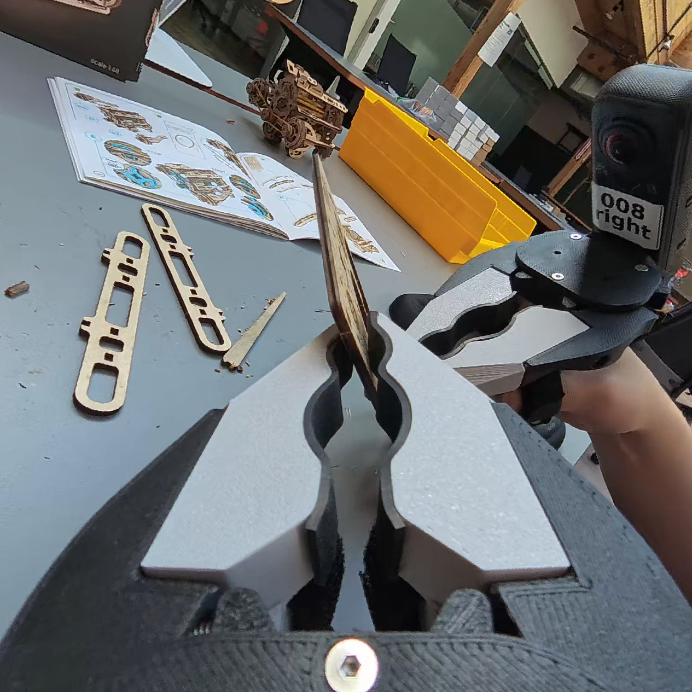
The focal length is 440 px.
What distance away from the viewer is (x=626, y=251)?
0.750 ft

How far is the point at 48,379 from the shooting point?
168mm

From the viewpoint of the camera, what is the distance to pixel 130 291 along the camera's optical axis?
22.6cm

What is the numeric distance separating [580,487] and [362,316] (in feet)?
0.27

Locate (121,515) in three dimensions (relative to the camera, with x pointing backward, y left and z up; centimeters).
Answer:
(-7.3, 3.6, -2.8)

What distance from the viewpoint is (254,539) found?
2.68 inches

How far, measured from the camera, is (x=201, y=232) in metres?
0.31

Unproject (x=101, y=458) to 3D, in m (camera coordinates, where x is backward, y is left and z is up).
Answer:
(-0.156, 0.085, -0.040)

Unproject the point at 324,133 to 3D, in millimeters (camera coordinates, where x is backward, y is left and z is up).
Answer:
(-569, 25, 266)

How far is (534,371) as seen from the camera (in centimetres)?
18.9

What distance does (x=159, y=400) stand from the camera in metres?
0.19

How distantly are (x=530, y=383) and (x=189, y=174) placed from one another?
28.9 centimetres

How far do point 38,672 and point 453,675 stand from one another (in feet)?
0.16

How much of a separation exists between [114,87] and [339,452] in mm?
388

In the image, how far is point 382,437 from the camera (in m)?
0.25

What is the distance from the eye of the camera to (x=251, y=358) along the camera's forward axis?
0.785 feet

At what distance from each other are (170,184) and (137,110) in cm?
10.8
